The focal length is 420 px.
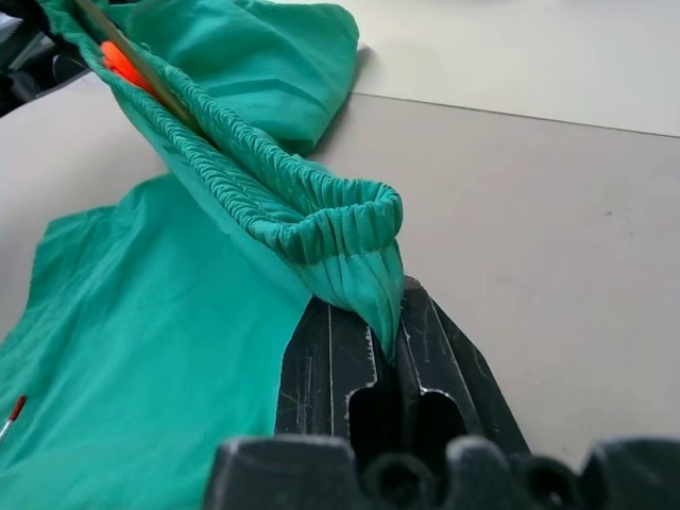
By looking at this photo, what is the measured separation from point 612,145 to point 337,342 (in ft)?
0.84

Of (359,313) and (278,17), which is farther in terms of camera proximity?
(278,17)

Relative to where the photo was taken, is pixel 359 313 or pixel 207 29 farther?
pixel 207 29

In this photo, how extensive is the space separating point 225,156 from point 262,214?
0.129 ft

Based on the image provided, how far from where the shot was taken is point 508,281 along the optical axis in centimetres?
19.4

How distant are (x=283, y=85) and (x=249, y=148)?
185mm

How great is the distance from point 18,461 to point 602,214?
31.0cm

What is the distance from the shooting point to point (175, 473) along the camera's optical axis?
6.40 inches

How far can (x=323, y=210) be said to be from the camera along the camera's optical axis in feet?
0.22

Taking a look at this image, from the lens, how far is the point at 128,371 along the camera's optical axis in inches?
8.24

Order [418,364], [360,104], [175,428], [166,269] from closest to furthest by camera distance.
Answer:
[418,364], [175,428], [166,269], [360,104]

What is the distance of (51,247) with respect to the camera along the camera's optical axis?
0.28 metres

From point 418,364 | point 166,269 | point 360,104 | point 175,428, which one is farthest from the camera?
point 360,104

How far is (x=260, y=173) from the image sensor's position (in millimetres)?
104

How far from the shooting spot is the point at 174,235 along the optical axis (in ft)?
0.87

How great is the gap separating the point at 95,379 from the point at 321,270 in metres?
0.20

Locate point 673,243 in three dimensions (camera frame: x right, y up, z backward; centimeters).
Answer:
(15.6, 0.5, -19.0)

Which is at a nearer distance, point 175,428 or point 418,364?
point 418,364

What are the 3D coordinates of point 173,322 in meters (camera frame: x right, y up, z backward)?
(-0.086, -0.036, -0.222)

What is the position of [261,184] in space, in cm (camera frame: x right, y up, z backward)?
(-1.8, 1.7, -10.4)

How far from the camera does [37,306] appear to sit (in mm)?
261

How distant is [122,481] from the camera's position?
0.17 meters

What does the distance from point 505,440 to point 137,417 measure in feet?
0.60
